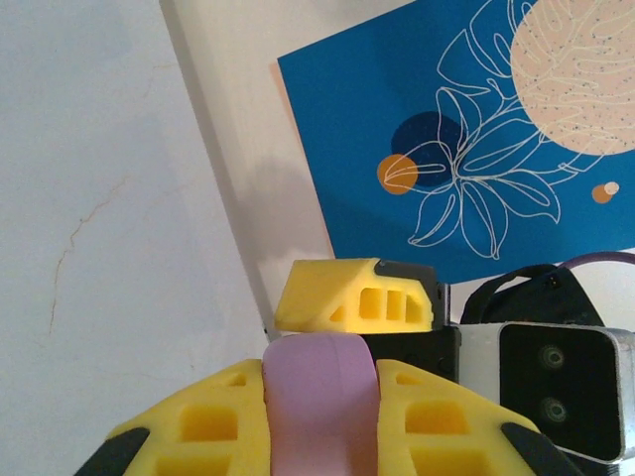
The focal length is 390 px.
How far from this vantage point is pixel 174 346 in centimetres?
43.1

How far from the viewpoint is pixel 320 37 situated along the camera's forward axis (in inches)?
23.28

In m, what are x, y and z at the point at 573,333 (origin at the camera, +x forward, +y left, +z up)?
(0.134, -0.089, -0.034)

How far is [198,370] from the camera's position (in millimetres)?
460

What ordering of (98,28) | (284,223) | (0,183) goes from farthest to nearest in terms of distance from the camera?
(284,223) > (98,28) > (0,183)

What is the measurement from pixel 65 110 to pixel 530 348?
42.7 cm

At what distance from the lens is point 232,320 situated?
0.551 m

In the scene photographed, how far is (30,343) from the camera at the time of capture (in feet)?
0.959

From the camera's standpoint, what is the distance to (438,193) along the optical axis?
1.940 ft

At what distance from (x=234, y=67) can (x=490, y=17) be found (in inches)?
15.30

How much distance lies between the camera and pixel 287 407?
7.7cm

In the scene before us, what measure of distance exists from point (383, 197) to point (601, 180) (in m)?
0.301

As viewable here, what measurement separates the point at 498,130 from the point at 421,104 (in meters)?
0.116

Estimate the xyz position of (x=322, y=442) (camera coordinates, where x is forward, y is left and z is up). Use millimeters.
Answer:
(74, -1, -40)

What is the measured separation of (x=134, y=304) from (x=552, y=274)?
0.367 metres

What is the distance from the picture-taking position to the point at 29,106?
33.8 centimetres

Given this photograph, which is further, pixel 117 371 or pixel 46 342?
pixel 117 371

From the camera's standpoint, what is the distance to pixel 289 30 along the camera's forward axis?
0.601 meters

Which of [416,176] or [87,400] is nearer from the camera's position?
[87,400]

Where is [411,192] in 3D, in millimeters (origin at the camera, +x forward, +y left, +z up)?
(601, -143, 66)

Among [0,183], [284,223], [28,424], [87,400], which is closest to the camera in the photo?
[28,424]

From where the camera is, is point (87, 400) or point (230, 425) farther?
point (87, 400)

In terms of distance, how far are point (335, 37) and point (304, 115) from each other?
0.124 meters
